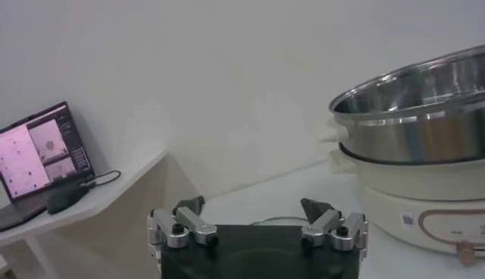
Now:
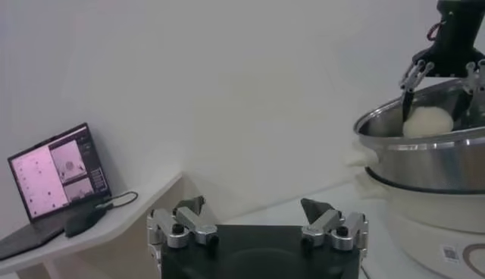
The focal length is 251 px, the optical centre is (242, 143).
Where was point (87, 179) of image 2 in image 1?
[69, 158]
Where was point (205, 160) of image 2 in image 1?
[189, 139]
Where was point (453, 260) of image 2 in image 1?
[410, 226]
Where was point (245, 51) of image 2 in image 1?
[228, 29]
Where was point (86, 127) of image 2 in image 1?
[66, 106]
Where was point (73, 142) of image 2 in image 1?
[53, 121]
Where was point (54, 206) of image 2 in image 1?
[35, 186]
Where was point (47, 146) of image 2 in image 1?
[25, 125]
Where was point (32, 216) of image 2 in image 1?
[13, 196]
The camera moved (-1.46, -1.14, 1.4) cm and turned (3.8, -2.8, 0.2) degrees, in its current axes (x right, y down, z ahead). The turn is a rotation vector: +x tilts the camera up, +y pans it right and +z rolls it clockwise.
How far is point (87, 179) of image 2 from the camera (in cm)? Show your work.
Same point in image 1: (69, 158)
Lens distortion: small
With the camera's turn undone = (69, 158) rotated by (-3.8, 2.8, -0.2) degrees = (86, 175)
Disparity in y = 175 − 179 = -4 px, too small to triangulate
Depth by eye ≈ 85.6 cm
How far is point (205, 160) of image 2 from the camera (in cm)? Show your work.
Same point in image 1: (189, 139)
Lens distortion: small
With the camera's turn undone = (189, 139) rotated by (-3.8, 2.8, -0.2) degrees = (202, 156)
Disparity in y = 156 − 160 = -4 px, too small to triangulate
Depth by eye ≈ 80.2 cm
